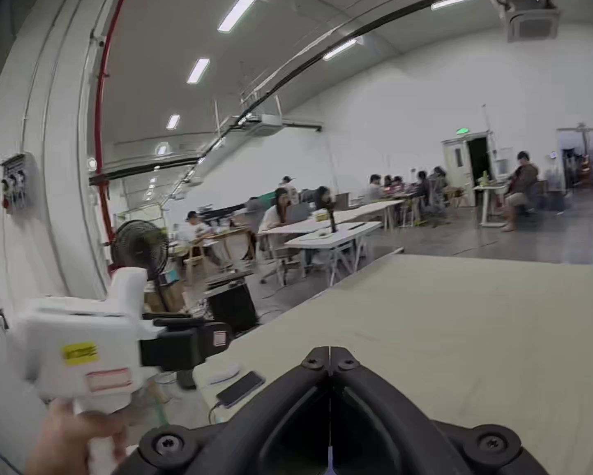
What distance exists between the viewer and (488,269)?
0.918 m

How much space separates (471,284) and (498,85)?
6878 millimetres

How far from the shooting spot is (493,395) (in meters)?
0.318

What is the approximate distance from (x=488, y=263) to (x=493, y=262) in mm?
36

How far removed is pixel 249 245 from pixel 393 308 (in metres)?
3.538

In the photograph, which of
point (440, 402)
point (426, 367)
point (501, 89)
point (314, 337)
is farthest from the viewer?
point (501, 89)

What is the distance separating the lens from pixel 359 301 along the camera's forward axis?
1027 millimetres

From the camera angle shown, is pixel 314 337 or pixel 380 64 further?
pixel 380 64

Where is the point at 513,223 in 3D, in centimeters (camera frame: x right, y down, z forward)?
(398.5, -32.2, 305.8)

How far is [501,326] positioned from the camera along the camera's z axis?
1.698 ft

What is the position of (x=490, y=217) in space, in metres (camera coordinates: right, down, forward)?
(3.942, -0.455, 3.646)

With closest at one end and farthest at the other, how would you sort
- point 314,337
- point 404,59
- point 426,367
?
point 426,367 < point 314,337 < point 404,59

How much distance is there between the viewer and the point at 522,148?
148.64 inches

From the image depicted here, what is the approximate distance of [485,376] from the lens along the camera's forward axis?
1.253 ft

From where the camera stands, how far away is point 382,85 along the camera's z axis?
640.7 centimetres

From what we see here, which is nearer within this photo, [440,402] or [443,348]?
[440,402]

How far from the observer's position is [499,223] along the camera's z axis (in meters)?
3.207

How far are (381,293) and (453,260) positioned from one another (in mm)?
558

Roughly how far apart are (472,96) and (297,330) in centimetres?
753.1

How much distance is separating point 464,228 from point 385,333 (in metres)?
3.920

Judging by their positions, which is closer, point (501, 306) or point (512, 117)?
point (501, 306)

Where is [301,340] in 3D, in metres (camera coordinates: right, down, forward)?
(0.013, 0.395, 0.841)

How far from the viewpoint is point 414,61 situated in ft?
18.579
